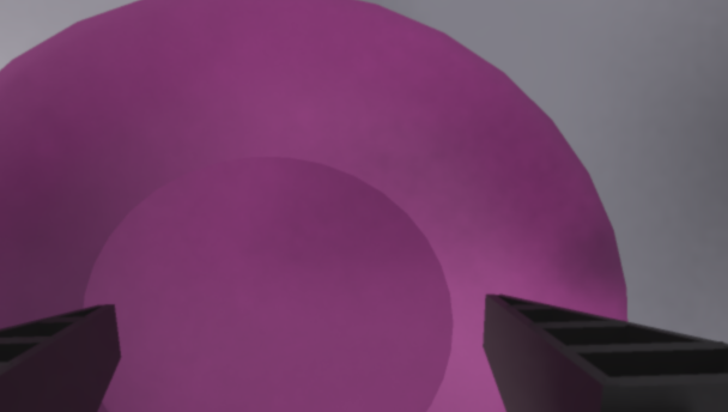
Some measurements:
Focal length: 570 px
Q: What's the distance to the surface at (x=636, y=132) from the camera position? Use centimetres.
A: Around 14.7 cm
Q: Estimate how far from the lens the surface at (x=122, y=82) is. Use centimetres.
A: Around 11.6 cm
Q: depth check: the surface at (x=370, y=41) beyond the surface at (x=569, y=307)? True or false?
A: False
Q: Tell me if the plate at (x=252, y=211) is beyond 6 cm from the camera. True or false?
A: True
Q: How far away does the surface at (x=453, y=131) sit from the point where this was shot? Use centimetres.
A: Around 12.7 cm
